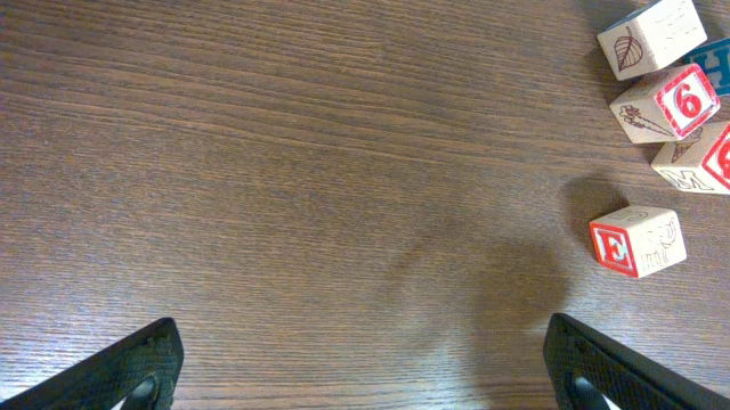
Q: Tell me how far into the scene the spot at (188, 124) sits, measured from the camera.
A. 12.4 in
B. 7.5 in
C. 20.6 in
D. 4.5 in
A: B
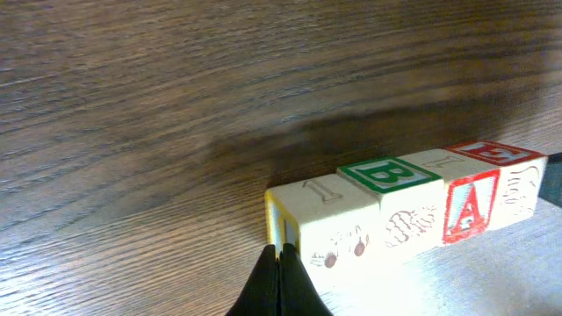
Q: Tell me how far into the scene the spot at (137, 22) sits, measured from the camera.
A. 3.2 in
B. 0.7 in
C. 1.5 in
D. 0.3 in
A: A
